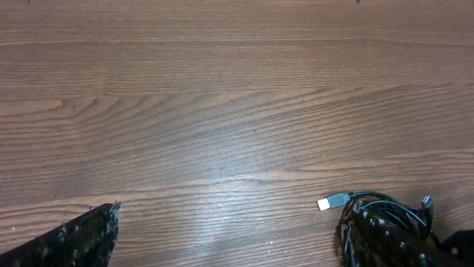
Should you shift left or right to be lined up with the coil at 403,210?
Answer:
The coil at 403,210? right.
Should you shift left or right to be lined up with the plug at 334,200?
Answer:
The plug at 334,200? right.
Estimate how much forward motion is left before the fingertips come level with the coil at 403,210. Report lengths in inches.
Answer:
I'd say 6.3 inches.
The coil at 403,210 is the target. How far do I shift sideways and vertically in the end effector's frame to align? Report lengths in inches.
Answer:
The gripper should go 8.4 inches right and 5.9 inches down.
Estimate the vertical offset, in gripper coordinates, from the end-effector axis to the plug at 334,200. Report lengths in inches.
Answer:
In gripper coordinates, the vertical correction needed to align with the plug at 334,200 is 5.8 inches down.
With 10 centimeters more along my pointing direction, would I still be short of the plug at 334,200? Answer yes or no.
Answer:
yes
